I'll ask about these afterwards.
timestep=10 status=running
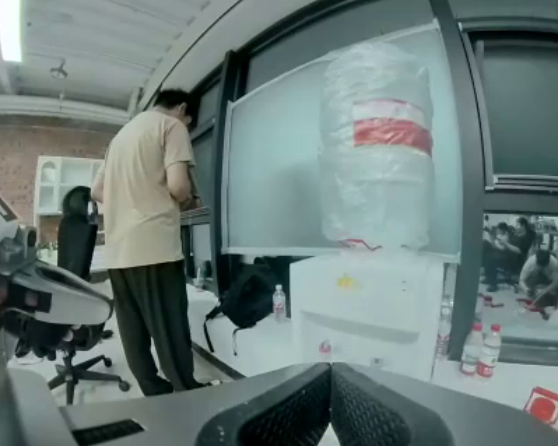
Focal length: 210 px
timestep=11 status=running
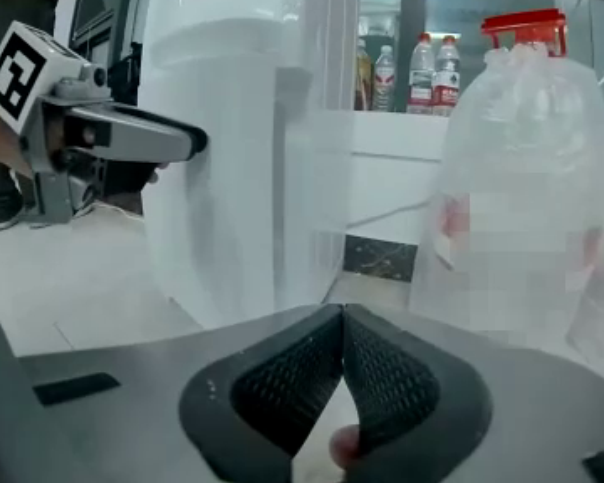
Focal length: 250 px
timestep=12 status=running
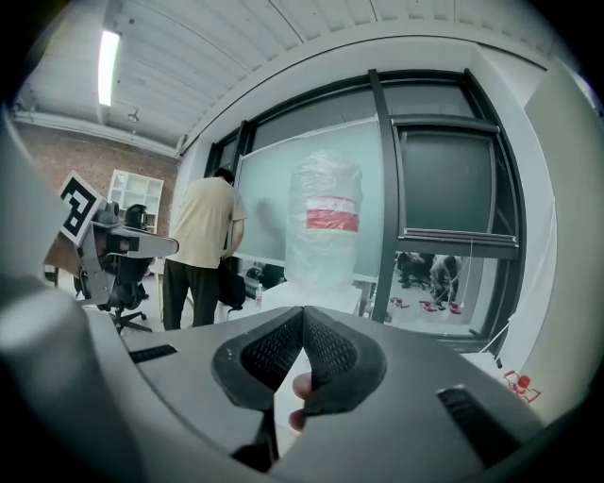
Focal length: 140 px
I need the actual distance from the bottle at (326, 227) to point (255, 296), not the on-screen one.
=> Around 45.0 inches.
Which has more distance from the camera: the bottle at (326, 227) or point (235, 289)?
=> Point (235, 289) is the farther one.
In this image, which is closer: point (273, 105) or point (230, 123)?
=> Should be point (273, 105).
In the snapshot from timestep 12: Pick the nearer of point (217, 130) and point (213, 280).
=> The nearer one is point (213, 280).
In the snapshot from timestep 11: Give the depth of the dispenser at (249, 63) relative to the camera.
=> 9.8 inches or so.
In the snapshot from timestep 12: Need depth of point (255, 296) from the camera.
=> It's roughly 49.0 inches from the lens.
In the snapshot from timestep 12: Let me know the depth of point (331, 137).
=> The camera is 41.8 inches from point (331, 137).
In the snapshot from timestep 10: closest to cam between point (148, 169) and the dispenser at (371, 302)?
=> The closer one is the dispenser at (371, 302).
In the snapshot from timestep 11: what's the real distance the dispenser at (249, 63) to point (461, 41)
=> Somewhere around 31.2 inches.
